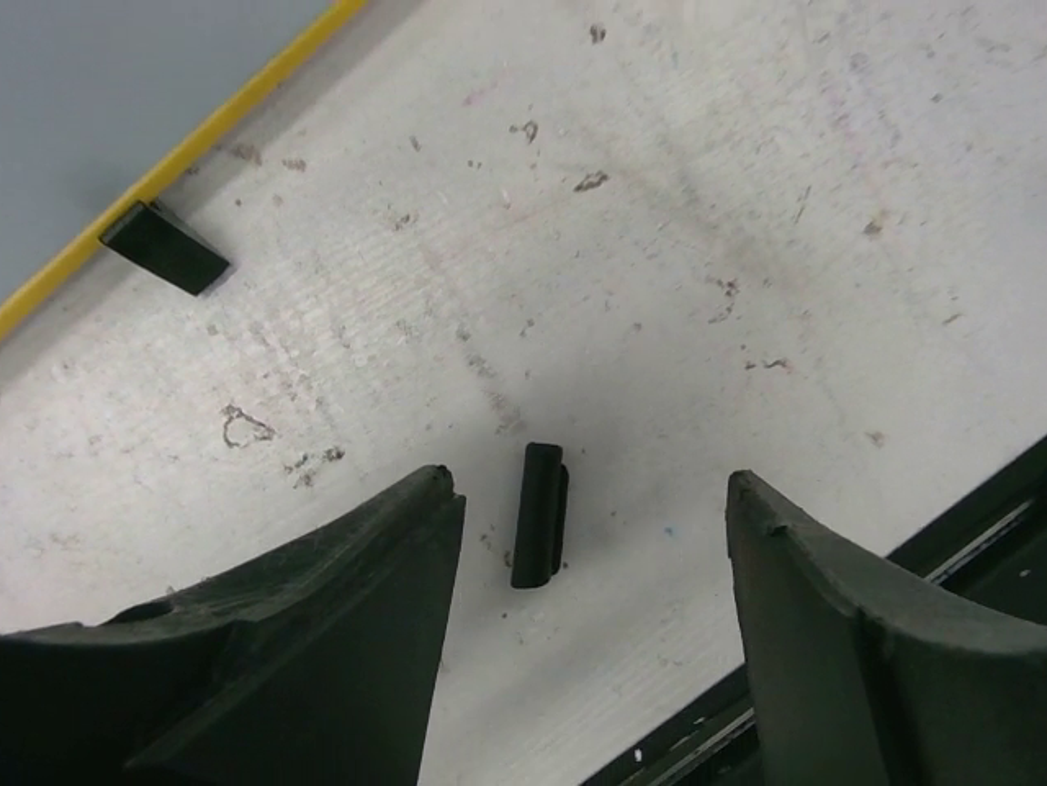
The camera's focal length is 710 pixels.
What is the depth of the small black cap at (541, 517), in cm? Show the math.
Real span ≈ 4.4 cm
Endpoints: (534, 589), (550, 444)
Apparent span = √((550 − 534)² + (589 − 444)²) = 146 px
Distance from the camera = focal length × real span ÷ apparent span = 710 × 4.4 ÷ 146 = 21.4 cm
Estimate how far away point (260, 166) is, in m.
0.194
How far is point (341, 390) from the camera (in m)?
0.201
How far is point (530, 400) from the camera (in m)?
0.213
